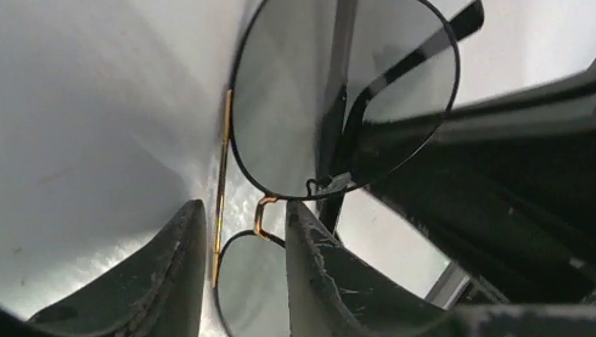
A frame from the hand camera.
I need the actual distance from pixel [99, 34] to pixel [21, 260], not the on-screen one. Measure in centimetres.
approx. 5.3 centimeters
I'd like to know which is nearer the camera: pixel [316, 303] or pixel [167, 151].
pixel [316, 303]
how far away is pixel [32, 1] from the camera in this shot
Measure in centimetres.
approx. 9.1 centimeters
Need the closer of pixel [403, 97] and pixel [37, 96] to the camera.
pixel [37, 96]
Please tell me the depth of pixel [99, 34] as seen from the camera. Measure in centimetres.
approx. 10.3 centimeters
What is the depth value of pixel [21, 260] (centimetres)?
approx. 11.2 centimeters
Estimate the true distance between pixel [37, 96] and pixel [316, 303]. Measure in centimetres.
approx. 6.7 centimeters
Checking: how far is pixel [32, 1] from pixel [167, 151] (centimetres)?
approx. 5.0 centimeters
